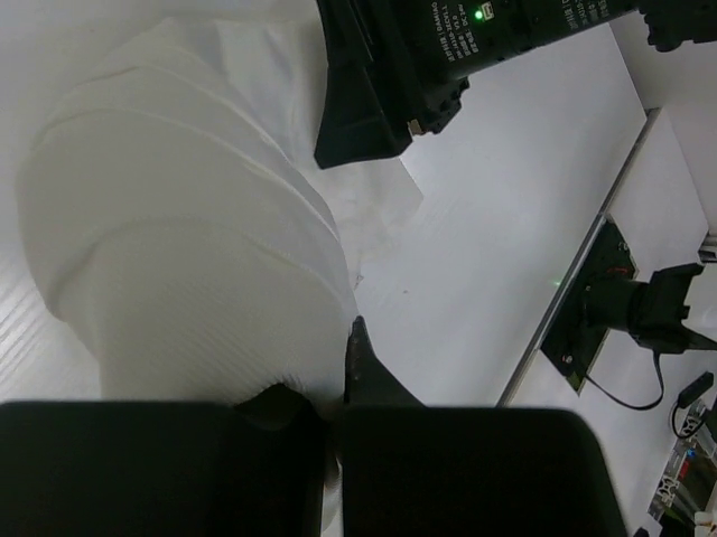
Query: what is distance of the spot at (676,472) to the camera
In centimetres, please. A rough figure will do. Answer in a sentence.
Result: From the lens, the spot at (676,472) is about 78 centimetres away.
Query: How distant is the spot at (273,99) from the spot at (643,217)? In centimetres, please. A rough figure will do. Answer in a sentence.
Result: The real-world distance between the spot at (643,217) and the spot at (273,99) is approximately 55 centimetres.
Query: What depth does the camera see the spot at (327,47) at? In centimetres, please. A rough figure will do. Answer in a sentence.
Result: The spot at (327,47) is at a depth of 24 centimetres.
